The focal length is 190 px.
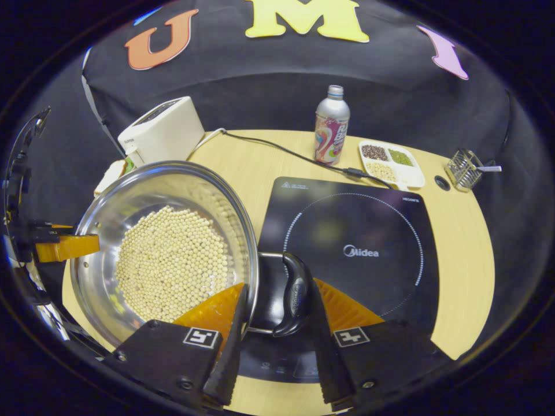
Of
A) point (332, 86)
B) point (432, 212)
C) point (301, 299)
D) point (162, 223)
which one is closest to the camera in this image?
point (301, 299)

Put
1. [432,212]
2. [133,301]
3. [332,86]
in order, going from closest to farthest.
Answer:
[133,301], [332,86], [432,212]

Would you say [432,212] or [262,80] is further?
[262,80]

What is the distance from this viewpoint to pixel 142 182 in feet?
0.665

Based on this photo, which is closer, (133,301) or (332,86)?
(133,301)

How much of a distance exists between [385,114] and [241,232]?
2.001 ft

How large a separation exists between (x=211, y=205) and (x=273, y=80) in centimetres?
49.3

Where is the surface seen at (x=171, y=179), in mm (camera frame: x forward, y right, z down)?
(206, -132, -42)

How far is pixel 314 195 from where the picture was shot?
28.7cm

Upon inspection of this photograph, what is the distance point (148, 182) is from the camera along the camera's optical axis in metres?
0.207

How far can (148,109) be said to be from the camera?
19.39 inches

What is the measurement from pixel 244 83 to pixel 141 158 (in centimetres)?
38.8

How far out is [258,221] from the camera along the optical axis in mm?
320

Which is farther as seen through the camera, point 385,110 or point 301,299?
point 385,110

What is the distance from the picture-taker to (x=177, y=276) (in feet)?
0.601

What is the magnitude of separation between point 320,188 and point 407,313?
25.1cm

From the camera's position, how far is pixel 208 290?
173 mm

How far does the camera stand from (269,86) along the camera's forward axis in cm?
45.5

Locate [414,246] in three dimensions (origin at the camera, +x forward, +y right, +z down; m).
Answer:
(0.211, 0.199, 0.061)

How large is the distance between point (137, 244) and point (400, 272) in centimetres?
36.2

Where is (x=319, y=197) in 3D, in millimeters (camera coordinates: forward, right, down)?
(283, 66, -19)

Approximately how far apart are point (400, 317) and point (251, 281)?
0.644 ft

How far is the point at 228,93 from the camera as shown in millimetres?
478
